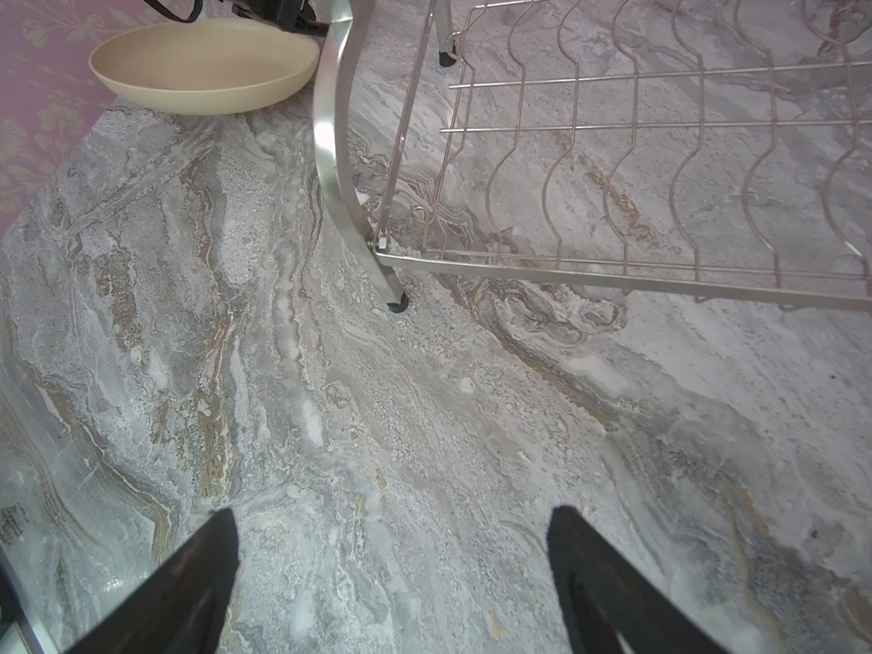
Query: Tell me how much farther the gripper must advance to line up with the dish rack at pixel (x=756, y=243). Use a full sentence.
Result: Counting only the direction the gripper points, the dish rack at pixel (x=756, y=243) is ahead of the jaw tips by 165 mm.
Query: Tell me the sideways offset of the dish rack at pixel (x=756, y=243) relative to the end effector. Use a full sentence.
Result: The TCP must translate sideways to align with the dish rack at pixel (x=756, y=243), by 236 mm right.
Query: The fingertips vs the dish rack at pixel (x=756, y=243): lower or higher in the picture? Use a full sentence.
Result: In the picture, the fingertips appear lower than the dish rack at pixel (x=756, y=243).
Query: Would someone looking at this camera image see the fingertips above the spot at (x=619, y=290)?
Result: No.
